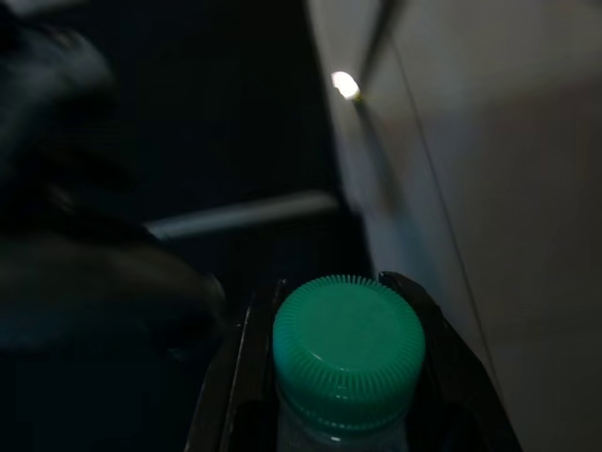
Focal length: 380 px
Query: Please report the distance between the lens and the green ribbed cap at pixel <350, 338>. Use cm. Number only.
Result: 6.9
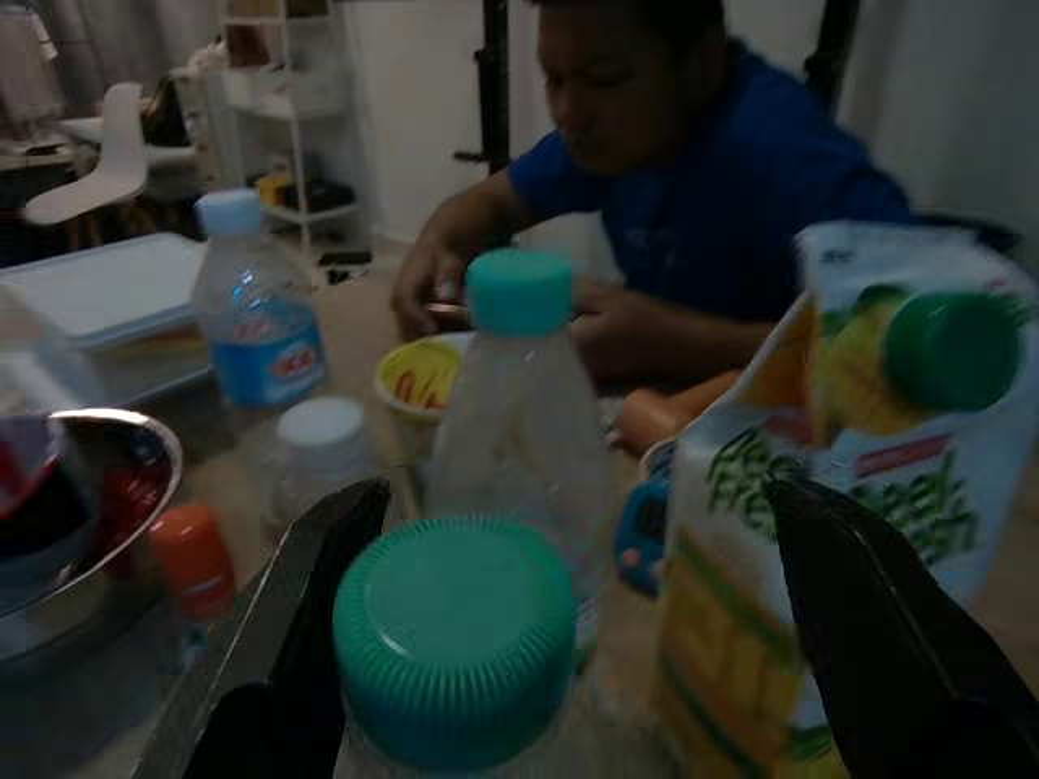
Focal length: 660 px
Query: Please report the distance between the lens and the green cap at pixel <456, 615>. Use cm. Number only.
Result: 8.0
